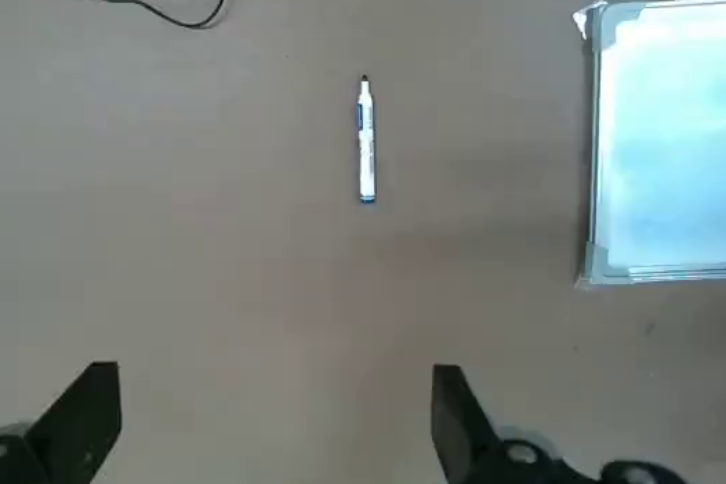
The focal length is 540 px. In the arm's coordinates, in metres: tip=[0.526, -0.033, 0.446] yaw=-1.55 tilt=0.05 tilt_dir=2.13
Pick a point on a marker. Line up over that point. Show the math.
Marker: at (365, 101)
Where the gripper would land: (322, 185)
Gap right in the image ≈ 0.046 m
Gap up in the image ≈ 0.091 m
Image right, in the arm's axes = (cos(yaw), sin(yaw)) = (cos(-1.55), sin(-1.55)) = (0.021, -1.000)
Image up, in the arm's axes = (-sin(yaw), cos(yaw)) = (1.000, 0.021)
Move = gap right × image right + gap up × image up = 0.046 × (0.021, -1.000) + 0.091 × (1.000, 0.021) = (0.092, -0.044) m
Goal = tip + move = (0.526, -0.033) + (0.092, -0.044) = (0.618, -0.077) m
Distance to move = √(0.092² + (-0.044)²) = 0.102 m
Already lined up (within 0.02 m)? 0.102 ≥ 0.02, so no
